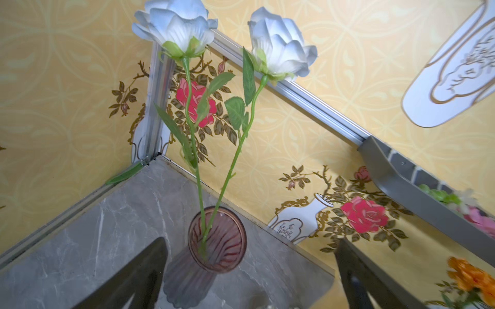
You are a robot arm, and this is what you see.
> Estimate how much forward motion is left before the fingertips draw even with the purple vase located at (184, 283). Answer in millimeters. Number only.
119
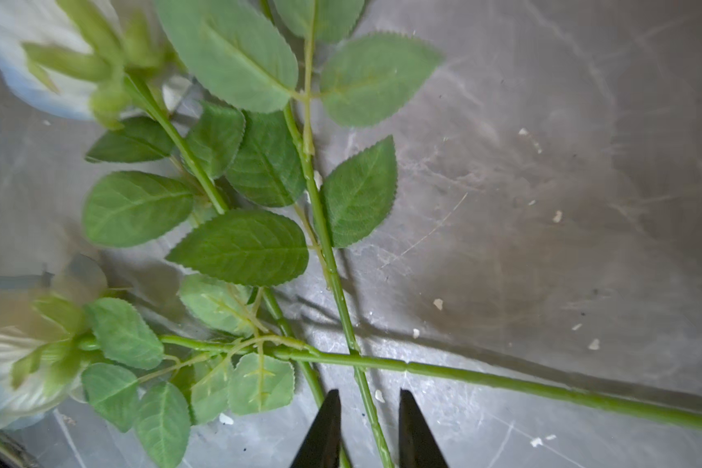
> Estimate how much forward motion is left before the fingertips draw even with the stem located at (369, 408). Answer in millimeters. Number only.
29
